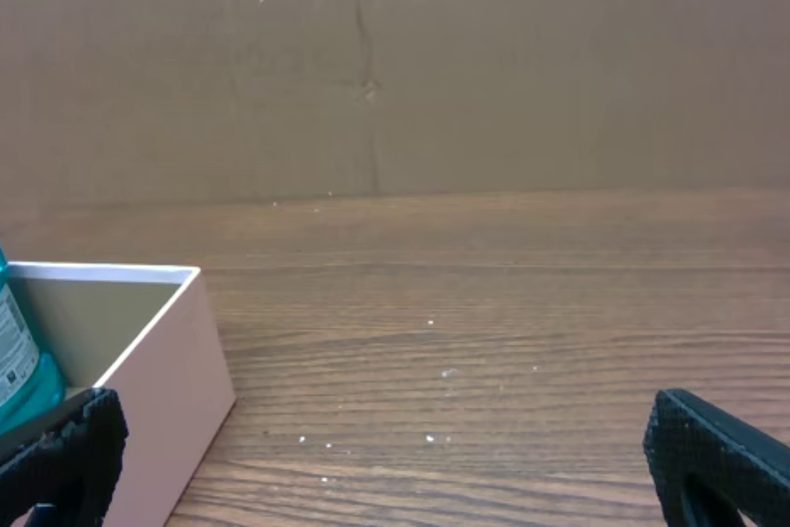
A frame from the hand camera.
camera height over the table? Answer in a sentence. The camera is at 26 cm.
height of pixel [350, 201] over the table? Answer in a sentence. It's 0 cm up.
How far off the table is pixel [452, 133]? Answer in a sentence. Its height is 7 cm.
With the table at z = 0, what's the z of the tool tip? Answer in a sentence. The tips are 19 cm up.
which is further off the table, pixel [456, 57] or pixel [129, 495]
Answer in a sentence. It's pixel [456, 57].
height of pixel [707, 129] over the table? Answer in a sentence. Its height is 6 cm.
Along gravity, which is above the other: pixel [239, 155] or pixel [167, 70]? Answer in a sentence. Pixel [167, 70] is higher.
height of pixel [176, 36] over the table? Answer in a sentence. Its height is 20 cm.
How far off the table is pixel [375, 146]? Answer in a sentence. Its height is 6 cm.
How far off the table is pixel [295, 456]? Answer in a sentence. Its height is 0 cm.
